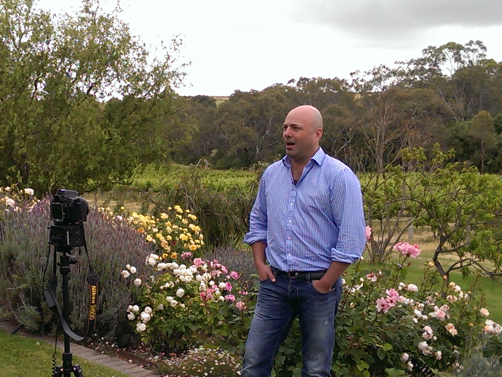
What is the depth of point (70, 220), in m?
3.13
